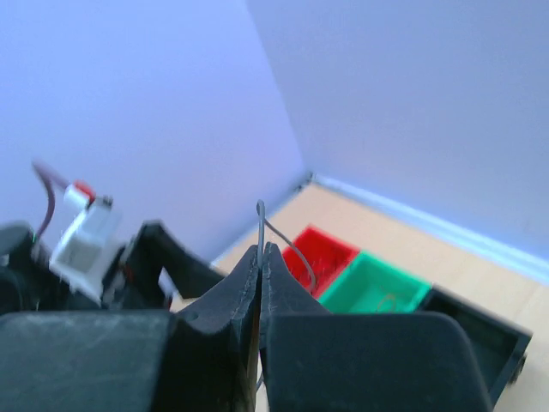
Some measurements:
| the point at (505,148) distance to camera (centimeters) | 46.0 |
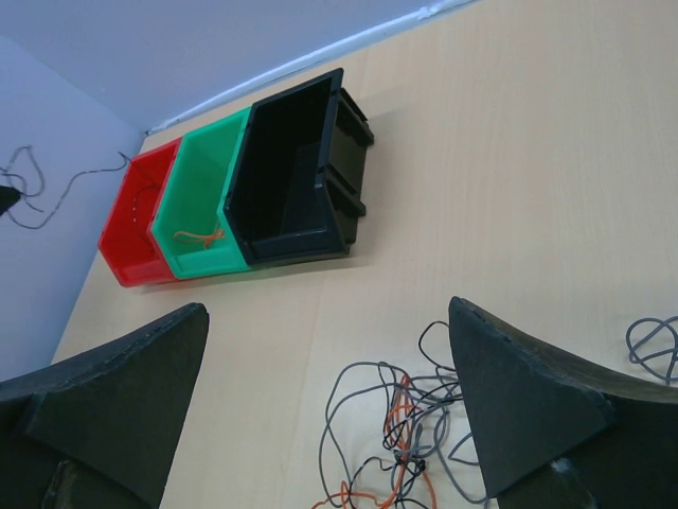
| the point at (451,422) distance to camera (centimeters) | 29.4 |
